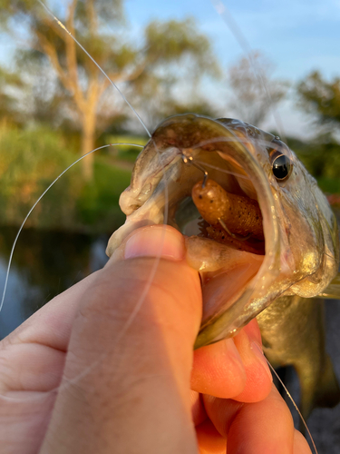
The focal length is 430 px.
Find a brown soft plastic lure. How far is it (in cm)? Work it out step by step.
Location: (229, 216)
Edges: (194, 185), (263, 247)
Size in pixels = √((263 - 194)² + (247 - 185)²) = 93 px
Physical size ≈ 2.2 cm
Distance from the camera = focal length × physical size / size in pixels = 430 × 2.2 / 93 = 10.2 cm
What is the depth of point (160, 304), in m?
0.083
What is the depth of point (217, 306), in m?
0.096
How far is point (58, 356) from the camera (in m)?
0.104
